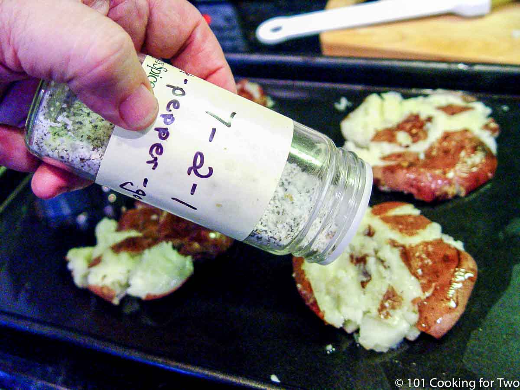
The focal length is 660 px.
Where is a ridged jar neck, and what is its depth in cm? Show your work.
Pixel: (337, 208)
Edges: (316, 262), (358, 157)
Apparent size = sqrt((358 - 316)**2 + (262 - 157)**2) = 113 px
True size ~ 3.7 cm
Depth = focal length * true size / apparent size = 660 * 3.7 / 113 = 21.6 cm
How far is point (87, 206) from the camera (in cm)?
31.4
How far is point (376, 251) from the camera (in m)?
0.26
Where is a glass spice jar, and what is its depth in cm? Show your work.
Pixel: (293, 195)
Edges: (30, 109), (363, 210)
Apparent size = sqrt((363 - 30)**2 + (210 - 109)**2) = 348 px
True size ~ 10.6 cm
Depth = focal length * true size / apparent size = 660 * 10.6 / 348 = 20.1 cm
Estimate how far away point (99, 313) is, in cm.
27.2
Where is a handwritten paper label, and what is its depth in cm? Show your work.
Pixel: (200, 154)
Edges: (112, 134), (281, 171)
Apparent size = sqrt((281 - 112)**2 + (171 - 134)**2) = 173 px
True size ~ 5.1 cm
Depth = focal length * true size / apparent size = 660 * 5.1 / 173 = 19.5 cm
